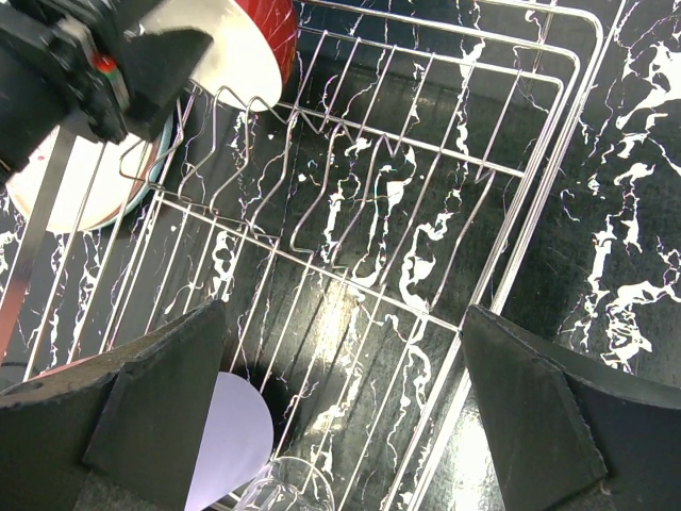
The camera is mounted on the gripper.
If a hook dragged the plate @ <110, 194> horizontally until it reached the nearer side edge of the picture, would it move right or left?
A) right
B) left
B
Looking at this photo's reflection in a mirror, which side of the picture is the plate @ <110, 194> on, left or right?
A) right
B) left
A
